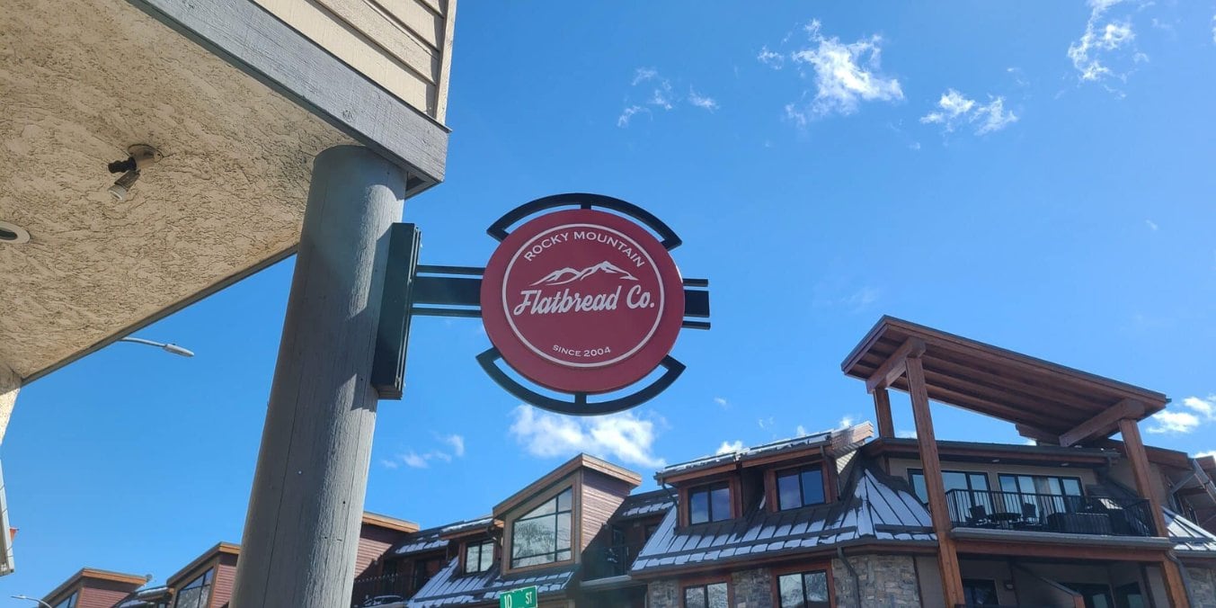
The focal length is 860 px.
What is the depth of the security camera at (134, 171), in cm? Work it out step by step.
Edge pixels: (157, 148), (111, 197)
True size ≈ 33.0 cm
Size in pixels = sqrt((157 - 111)^2 + (197 - 148)^2) = 67 px
Distance from the camera = focal length * true size / size in pixels = 860 * 33.0 / 67 = 423.6 cm
